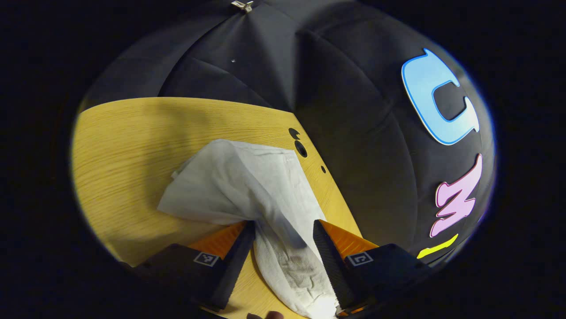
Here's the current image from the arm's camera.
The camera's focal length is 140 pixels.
Estimate how far from the lens the spot at (x=205, y=200) is.
[A] 5.7 centimeters
[B] 20.8 centimeters
[C] 10.8 centimeters
[D] 2.9 centimeters
C
Let me know the depth of the spot at (x=197, y=237).
[A] 86.3 centimeters
[B] 40.2 centimeters
[C] 8.7 centimeters
[D] 18.7 centimeters
C
What's the z-distance of the spot at (x=282, y=106) from the camera?
[A] 98.1 centimeters
[B] 50.3 centimeters
B
Tell me which of the spot at (x=208, y=212) and the spot at (x=329, y=205) sits nearer to the lens.
[A] the spot at (x=329, y=205)
[B] the spot at (x=208, y=212)
B
Which is closer to where the photo was taken from, the spot at (x=391, y=196) or the spot at (x=268, y=217)?
[A] the spot at (x=268, y=217)
[B] the spot at (x=391, y=196)
A
